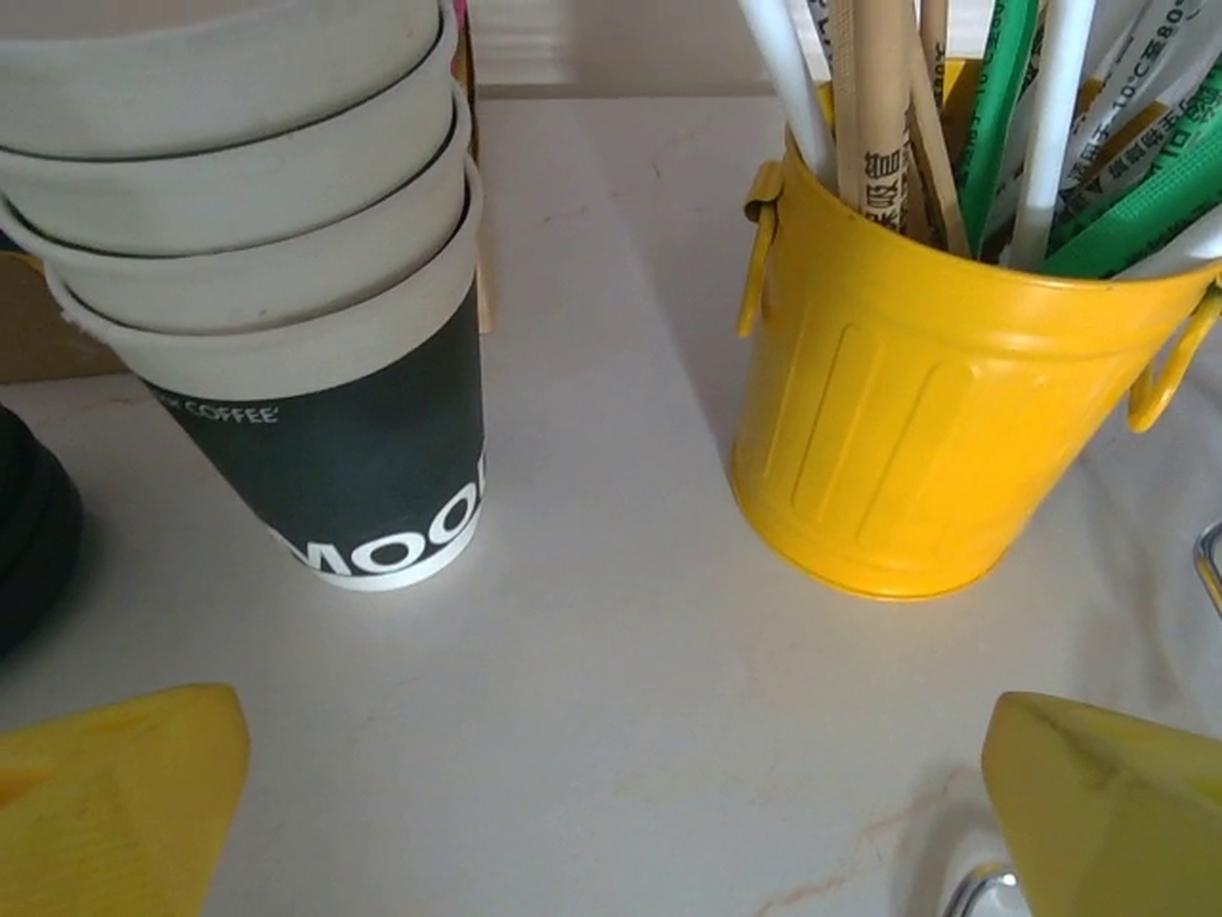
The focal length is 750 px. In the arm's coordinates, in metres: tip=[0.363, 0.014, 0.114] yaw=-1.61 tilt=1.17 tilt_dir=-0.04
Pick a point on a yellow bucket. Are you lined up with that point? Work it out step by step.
Yellow bucket: at (936, 402)
Going straight down, the gripper lands at: (613, 889)
Offset right in the image ≈ 0.068 m
Offset up in the image ≈ 0.077 m
Image right, in the arm's axes = (cos(yaw), sin(yaw)) = (cos(-1.61), sin(-1.61)) = (-0.039, -0.999)
Image up, in the arm's axes = (-sin(yaw), cos(yaw)) = (0.999, -0.039)
Move = offset right × image right + offset up × image up = 0.068 × (-0.039, -0.999) + 0.077 × (0.999, -0.039) = (0.074, -0.071) m
New position = tip + move = (0.363, 0.014) + (0.074, -0.071) = (0.437, -0.057) m
Distance to move = √(0.074² + (-0.071)²) = 0.103 m
Lined up (within 0.02 m)? 0.103 ≥ 0.02, so no
